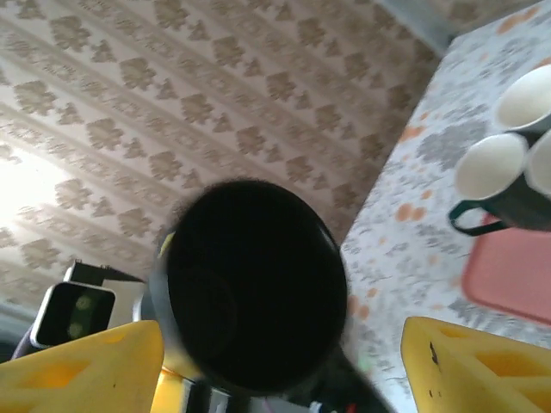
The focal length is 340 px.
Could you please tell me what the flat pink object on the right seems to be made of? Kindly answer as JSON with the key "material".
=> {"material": "plastic"}
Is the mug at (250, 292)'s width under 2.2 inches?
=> No
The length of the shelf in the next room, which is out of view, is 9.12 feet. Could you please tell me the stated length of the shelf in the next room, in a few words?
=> It is 9.12 feet.
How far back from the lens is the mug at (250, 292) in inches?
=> Roughly 7.0 inches
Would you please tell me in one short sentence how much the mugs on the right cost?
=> I'm sorry, but I can't tell the price of the mugs from this photo.
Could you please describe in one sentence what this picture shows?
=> The picture shows a tilted view between two yellow gripper fingers, with a large round black object in front, some dark mugs with pale insides and a pink item on a floral-patterned surface, and patterned wallpaper behind.
